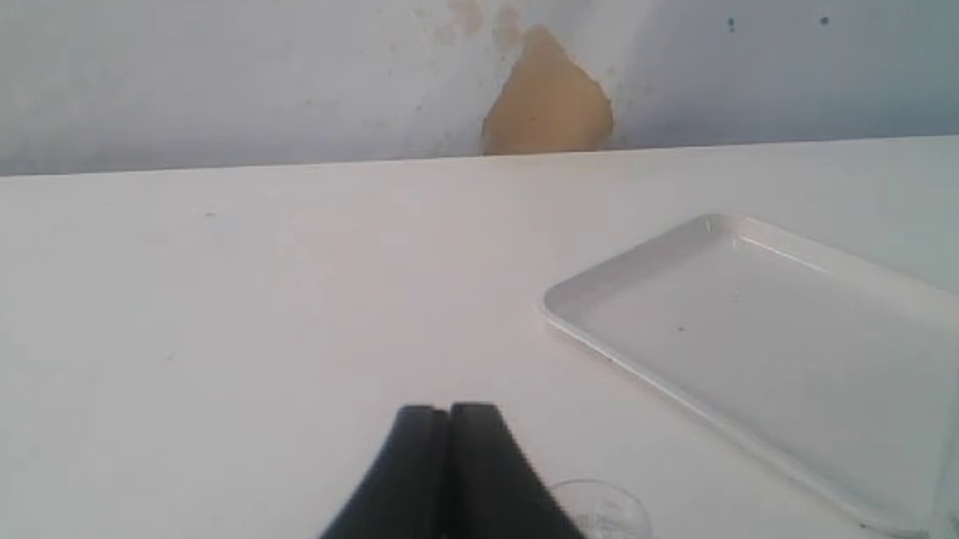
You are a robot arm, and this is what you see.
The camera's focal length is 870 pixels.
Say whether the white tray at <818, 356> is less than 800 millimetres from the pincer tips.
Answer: Yes
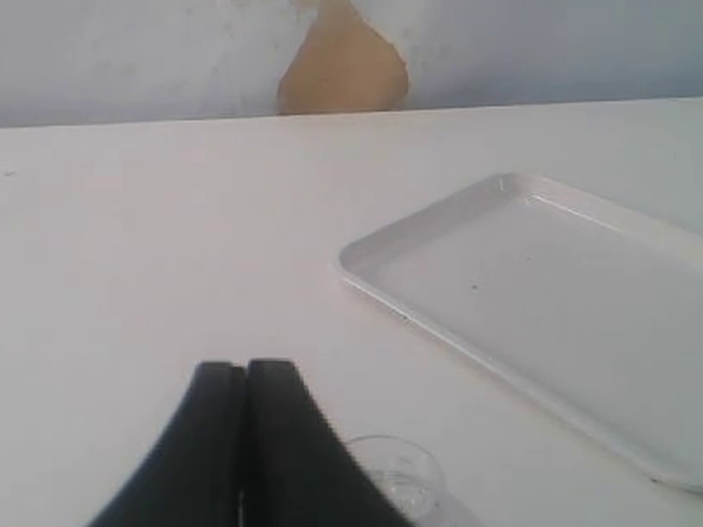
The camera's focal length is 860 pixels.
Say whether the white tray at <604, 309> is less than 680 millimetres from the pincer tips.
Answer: Yes
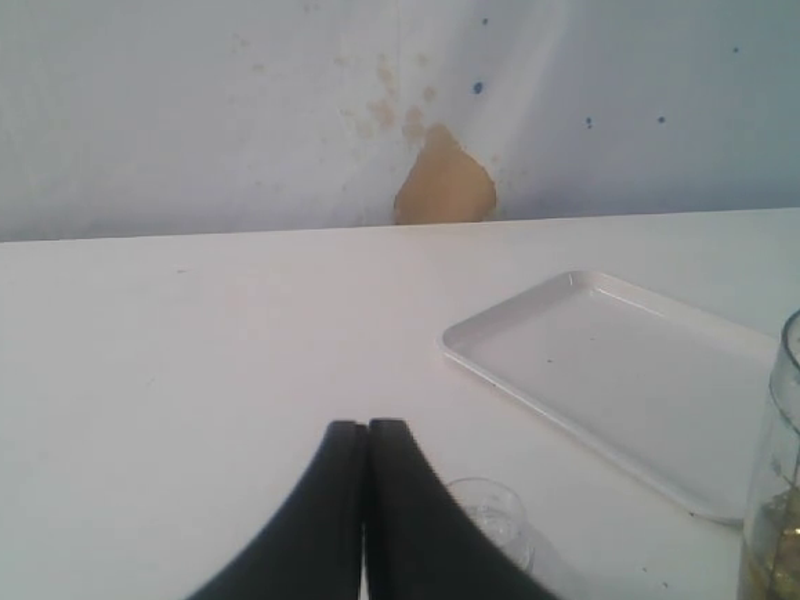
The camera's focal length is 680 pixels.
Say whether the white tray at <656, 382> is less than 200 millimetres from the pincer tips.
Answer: No
